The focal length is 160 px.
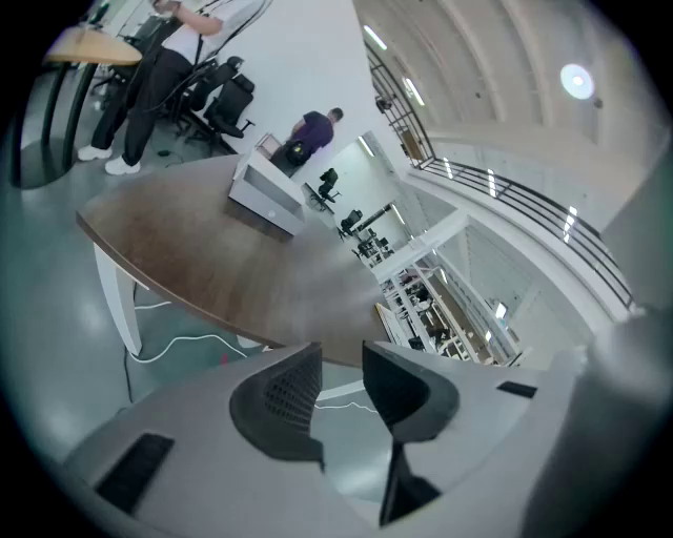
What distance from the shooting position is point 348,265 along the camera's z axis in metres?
0.843

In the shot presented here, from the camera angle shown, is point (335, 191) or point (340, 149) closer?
point (340, 149)

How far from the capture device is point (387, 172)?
15.456 ft

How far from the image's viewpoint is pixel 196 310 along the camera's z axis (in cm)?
16.1

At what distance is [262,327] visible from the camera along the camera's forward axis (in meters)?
0.233

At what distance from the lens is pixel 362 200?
5213 mm

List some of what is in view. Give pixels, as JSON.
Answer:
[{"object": "box", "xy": [267, 195]}]

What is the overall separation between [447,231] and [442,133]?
3.125m

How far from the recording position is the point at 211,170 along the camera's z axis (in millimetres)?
322

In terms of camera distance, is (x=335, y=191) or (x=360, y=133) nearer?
(x=360, y=133)

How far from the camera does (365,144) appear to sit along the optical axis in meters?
4.035

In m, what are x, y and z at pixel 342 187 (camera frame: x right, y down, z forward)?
(0.094, -2.591, 4.878)

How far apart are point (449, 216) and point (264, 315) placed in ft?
10.397

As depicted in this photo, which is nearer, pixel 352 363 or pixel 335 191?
pixel 352 363

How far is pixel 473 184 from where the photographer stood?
2.752 metres

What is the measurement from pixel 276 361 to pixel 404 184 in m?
5.159

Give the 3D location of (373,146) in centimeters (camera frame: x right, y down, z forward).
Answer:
(103.6, -362.2, 406.1)

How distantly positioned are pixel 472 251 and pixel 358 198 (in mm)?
3809
